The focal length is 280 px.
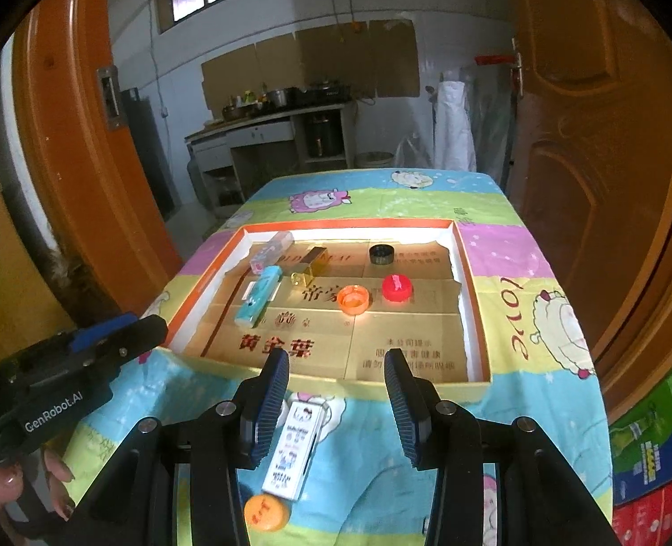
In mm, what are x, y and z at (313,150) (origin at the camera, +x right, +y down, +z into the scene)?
(-157, -833, 1746)

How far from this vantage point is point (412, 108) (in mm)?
1777

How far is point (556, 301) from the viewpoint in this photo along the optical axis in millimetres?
238

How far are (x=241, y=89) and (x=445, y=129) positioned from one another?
67.40 inches

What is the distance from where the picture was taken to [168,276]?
37.2cm

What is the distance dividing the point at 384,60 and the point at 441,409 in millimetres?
2250

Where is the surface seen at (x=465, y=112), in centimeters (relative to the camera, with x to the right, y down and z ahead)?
(67.0, -84.2, 114.1)

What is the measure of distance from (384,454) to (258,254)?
0.267m

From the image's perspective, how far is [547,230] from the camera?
0.680m

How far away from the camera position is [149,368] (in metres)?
0.243

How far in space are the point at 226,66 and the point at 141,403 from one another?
255.8cm

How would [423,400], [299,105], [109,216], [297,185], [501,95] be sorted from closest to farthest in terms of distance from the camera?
[423,400] < [109,216] < [297,185] < [501,95] < [299,105]

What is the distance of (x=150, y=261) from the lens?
340mm

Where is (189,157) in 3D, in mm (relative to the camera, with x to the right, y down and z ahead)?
(-1477, -1184, 2329)

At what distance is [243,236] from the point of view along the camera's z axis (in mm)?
395

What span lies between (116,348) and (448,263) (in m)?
0.320

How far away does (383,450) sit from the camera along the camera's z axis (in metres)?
0.164

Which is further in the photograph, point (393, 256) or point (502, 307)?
point (393, 256)

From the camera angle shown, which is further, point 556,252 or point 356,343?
point 556,252

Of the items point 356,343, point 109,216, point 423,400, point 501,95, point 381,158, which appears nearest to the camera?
point 423,400

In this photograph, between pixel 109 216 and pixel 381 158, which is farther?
pixel 381 158

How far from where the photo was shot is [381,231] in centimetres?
35.6

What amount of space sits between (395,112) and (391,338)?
6.835 feet
